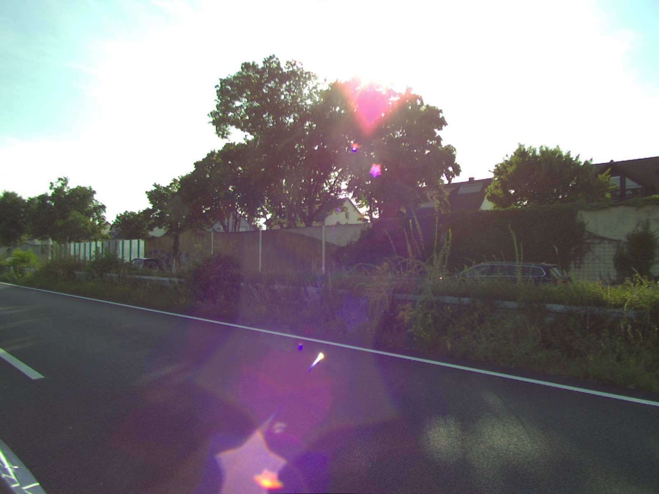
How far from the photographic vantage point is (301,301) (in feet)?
29.1

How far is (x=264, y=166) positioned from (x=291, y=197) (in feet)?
13.7

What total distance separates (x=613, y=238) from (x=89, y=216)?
80.0 meters

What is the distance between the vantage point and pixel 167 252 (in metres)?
37.6

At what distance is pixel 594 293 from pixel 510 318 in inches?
44.5

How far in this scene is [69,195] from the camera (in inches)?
2767

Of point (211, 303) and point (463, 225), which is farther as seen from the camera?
point (463, 225)

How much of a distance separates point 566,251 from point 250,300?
1323 centimetres

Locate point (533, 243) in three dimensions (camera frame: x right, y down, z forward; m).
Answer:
(8.51, -0.13, 17.30)

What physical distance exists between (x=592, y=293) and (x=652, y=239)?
12.2m

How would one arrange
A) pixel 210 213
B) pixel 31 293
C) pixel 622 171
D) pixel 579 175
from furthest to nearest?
pixel 210 213 > pixel 622 171 > pixel 579 175 > pixel 31 293

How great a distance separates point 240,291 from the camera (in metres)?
10.4

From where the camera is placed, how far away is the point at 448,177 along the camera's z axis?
23999mm

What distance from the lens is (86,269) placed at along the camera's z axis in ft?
57.4

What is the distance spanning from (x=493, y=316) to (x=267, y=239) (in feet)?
76.1

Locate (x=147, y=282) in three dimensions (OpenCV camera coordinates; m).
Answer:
(-6.16, 1.18, 13.82)

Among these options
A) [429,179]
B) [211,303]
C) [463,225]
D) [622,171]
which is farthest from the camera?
[622,171]

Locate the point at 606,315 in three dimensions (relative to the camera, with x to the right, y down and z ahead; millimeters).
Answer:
(3632, 879, 5457)

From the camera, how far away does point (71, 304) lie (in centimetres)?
1234

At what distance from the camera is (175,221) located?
38.3 m

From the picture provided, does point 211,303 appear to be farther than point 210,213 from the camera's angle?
No

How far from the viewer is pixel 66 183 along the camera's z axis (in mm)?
75293
